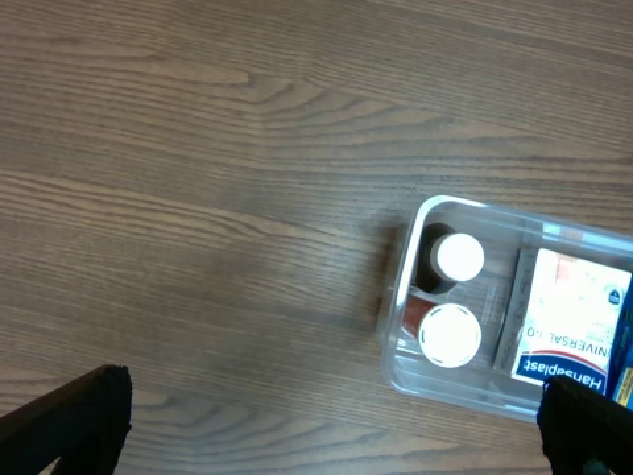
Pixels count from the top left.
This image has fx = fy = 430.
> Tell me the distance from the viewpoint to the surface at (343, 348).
14.5 inches
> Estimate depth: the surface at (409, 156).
14.9 inches
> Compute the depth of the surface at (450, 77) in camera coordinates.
15.1 inches
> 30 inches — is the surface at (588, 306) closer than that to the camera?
yes
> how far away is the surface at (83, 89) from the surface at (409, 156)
11.3 inches
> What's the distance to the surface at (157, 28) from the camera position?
14.9 inches
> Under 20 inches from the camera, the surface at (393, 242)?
yes
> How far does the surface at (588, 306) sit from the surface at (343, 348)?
7.9 inches
